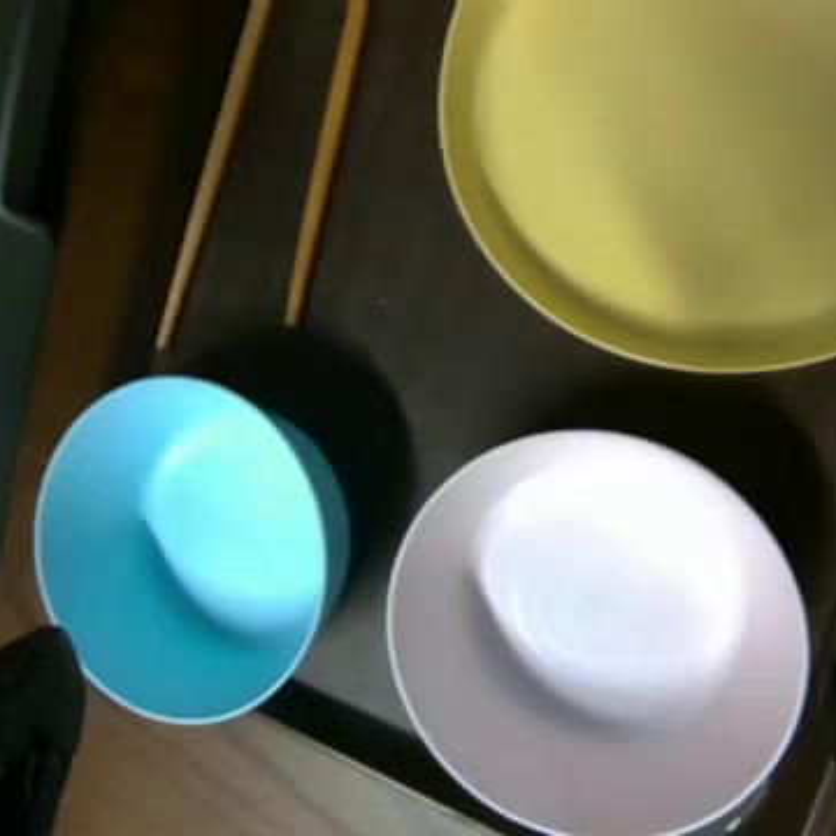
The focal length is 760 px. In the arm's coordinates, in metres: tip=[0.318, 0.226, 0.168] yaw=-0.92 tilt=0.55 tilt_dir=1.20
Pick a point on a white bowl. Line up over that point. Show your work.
White bowl: pixel (595, 581)
Spot straight below the gripper: (587, 535)
Error right in the picture ≈ 0.003 m
Error up in the picture ≈ -0.016 m
Picture right, in the arm's axes = (cos(yaw), sin(yaw)) = (cos(-0.92), sin(-0.92)) = (0.606, -0.796)
Picture up, in the arm's axes = (-sin(yaw), cos(yaw)) = (0.796, 0.606)
Move = error right × picture right + error up × picture up = 0.003 × (0.606, -0.796) + (-0.016) × (0.796, 0.606) = (-0.011, -0.012) m
Goal = tip + move = (0.318, 0.226) + (-0.011, -0.012) = (0.307, 0.214) m
Length of the move = √((-0.011)² + (-0.012)²) = 0.016 m
Lined up before the move (within 0.02 m)? 0.016 < 0.02, so yes
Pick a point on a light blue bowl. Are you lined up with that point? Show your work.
Light blue bowl: pixel (193, 535)
Spot straight below the gripper: (587, 535)
Error right in the picture ≈ -0.157 m
Error up in the picture ≈ -0.008 m
Picture right, in the arm's axes = (cos(yaw), sin(yaw)) = (cos(-0.92), sin(-0.92)) = (0.606, -0.796)
Picture up, in the arm's axes = (-sin(yaw), cos(yaw)) = (0.796, 0.606)
Move = error right × picture right + error up × picture up = -0.157 × (0.606, -0.796) + (-0.008) × (0.796, 0.606) = (-0.102, 0.120) m
Goal = tip + move = (0.318, 0.226) + (-0.102, 0.120) = (0.216, 0.346) m
Length of the move = √((-0.102)² + 0.120²) = 0.157 m
Lined up (within 0.02 m)? 0.157 ≥ 0.02, so no
